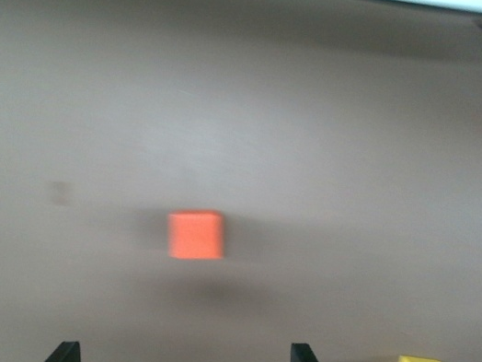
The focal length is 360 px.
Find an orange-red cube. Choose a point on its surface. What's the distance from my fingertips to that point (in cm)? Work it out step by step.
Where the fingertips would meet: at (186, 350), depth ≈ 16.4 cm
Orange-red cube: at (194, 229), depth ≈ 39.0 cm
Forward = object depth − fingertip depth = 39.0 − 16.4 = 22.6 cm
Right of the fingertips ≈ -0.5 cm
Down from the fingertips ≈ -4.7 cm
Straight-line distance = √(forward² + right² + down²) = √(22.6² + (-0.5)² + (-4.7)²) = 23.1 cm
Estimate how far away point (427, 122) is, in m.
0.414
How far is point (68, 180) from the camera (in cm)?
43.5
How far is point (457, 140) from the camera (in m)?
0.416
